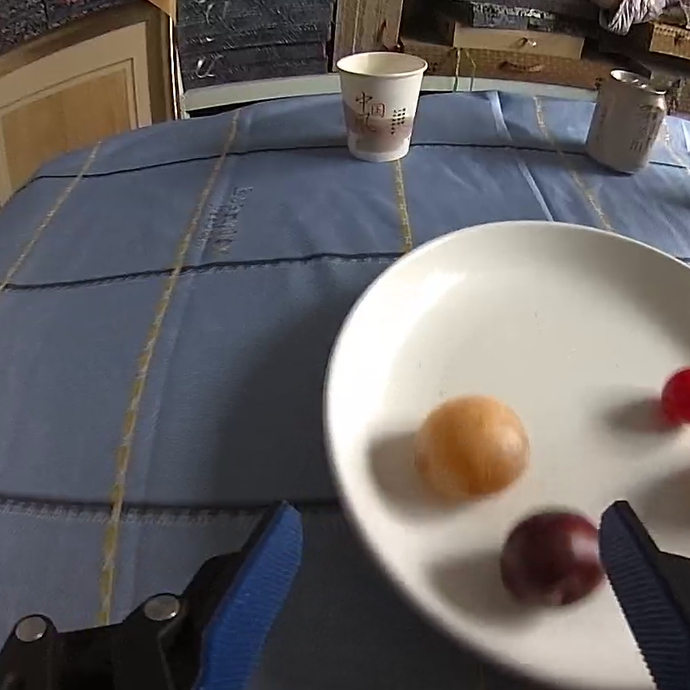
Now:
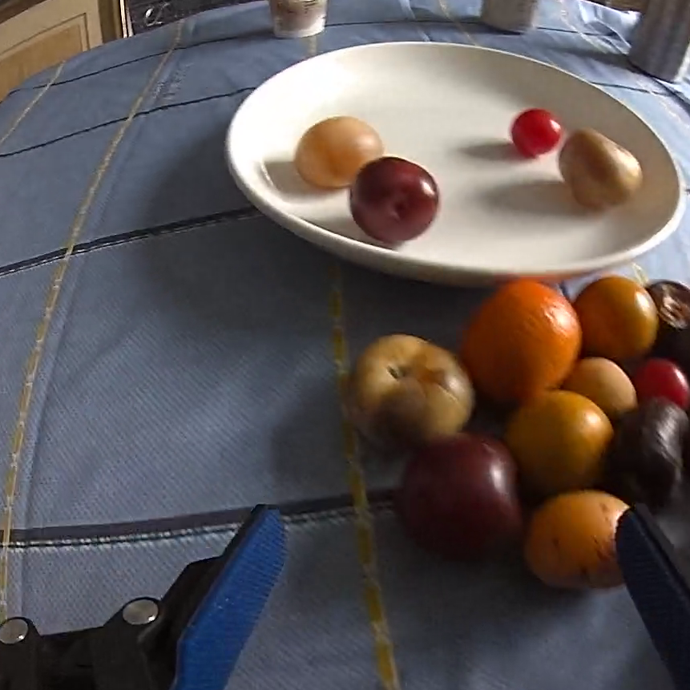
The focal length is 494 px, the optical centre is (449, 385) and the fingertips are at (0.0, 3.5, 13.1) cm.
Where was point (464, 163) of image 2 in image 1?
[607, 442]
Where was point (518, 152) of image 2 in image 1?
[665, 419]
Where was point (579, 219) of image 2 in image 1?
out of view
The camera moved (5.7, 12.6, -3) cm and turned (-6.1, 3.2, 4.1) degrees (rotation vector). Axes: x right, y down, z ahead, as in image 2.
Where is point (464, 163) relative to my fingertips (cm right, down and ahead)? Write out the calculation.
Match in image 1: (607, 442)
Lens distortion: too large to triangulate
Depth ≈ 26.5 cm
Right of the camera ≈ 0.9 cm
Down from the camera ≈ -12.8 cm
From the fingertips = (right, down, depth) − fingertips = (0.9, -12.8, 26.5) − (0.0, 3.5, 13.1) = (0.9, -16.3, 13.4) cm
Between the fingers? no
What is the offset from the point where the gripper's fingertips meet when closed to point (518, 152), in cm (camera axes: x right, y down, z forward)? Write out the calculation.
Match in image 1: (665, 419)
Lens distortion: too large to triangulate
Depth ≈ 27.8 cm
Right of the camera ≈ 4.3 cm
Down from the camera ≈ -14.3 cm
From the fingertips = (right, down, depth) − fingertips = (4.3, -14.3, 27.8) − (0.0, 3.5, 13.1) = (4.3, -17.8, 14.7) cm
Between the fingers? no
